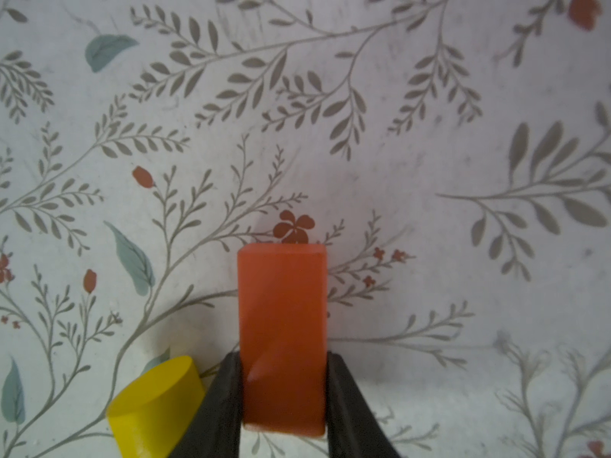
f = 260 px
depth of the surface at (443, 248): 9.3 cm
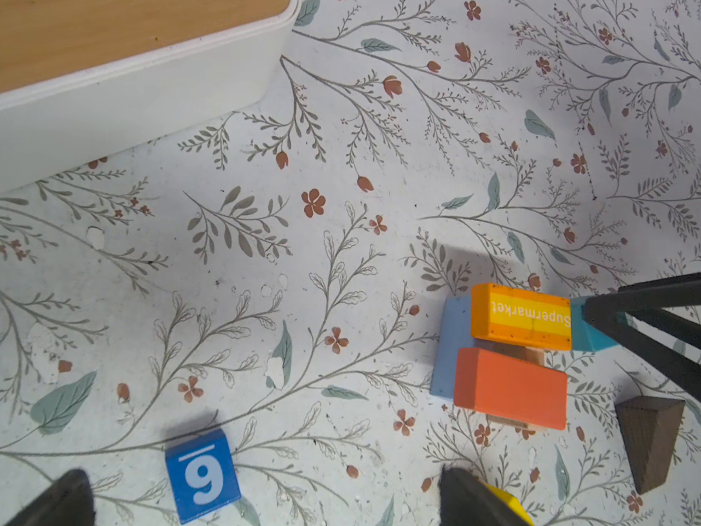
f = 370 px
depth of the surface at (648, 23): 43.1 cm
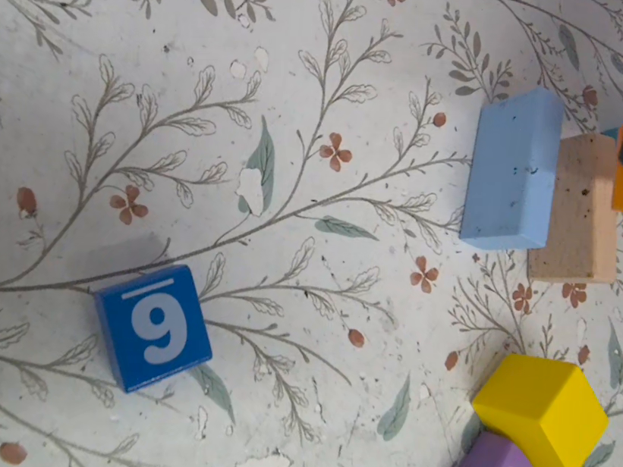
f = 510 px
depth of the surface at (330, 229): 20.7 cm
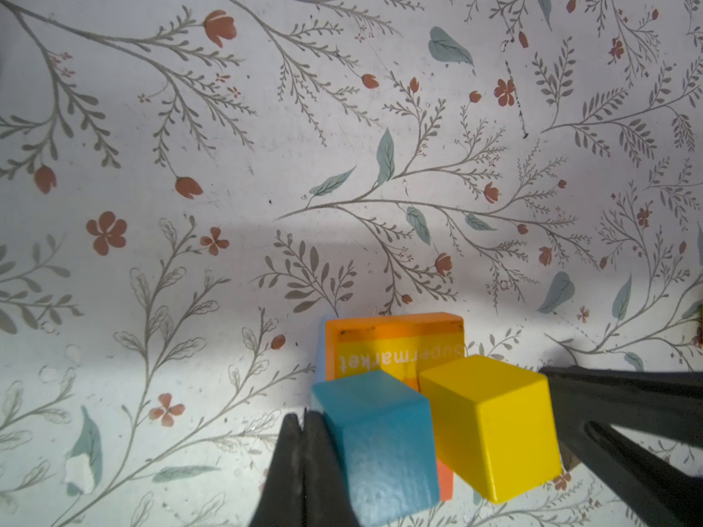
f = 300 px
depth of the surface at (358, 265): 16.2 cm
